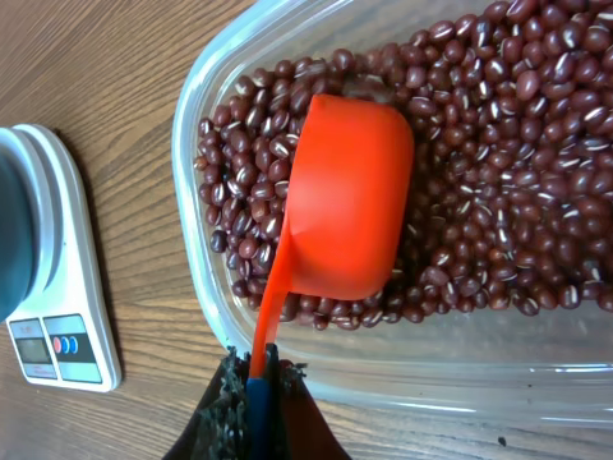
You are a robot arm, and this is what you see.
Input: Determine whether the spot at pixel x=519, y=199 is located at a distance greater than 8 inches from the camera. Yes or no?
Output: no
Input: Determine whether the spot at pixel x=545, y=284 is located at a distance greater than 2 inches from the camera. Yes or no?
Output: yes
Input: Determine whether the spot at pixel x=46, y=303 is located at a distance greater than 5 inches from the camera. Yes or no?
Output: yes
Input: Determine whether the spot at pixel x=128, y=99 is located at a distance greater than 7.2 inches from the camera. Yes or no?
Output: yes
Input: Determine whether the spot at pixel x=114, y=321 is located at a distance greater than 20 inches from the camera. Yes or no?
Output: no
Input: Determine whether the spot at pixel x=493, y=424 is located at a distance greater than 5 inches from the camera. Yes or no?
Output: yes
